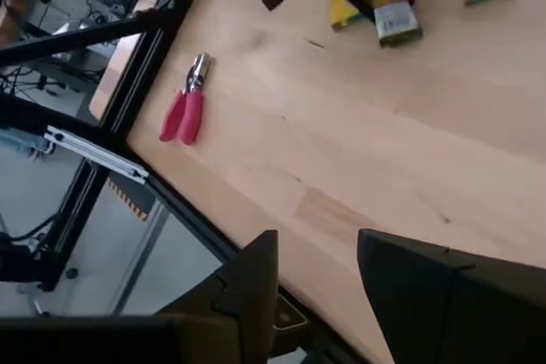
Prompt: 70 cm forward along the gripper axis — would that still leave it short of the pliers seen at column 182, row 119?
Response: no

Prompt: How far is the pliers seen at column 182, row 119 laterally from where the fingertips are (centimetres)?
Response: left by 16.3

